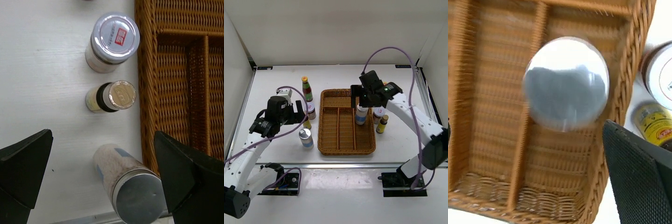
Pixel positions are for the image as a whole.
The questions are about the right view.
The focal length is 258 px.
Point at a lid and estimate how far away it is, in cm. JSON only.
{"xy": [566, 83], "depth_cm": 17.0}
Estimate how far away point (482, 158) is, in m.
0.376
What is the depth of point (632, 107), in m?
0.325
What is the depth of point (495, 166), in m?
0.375
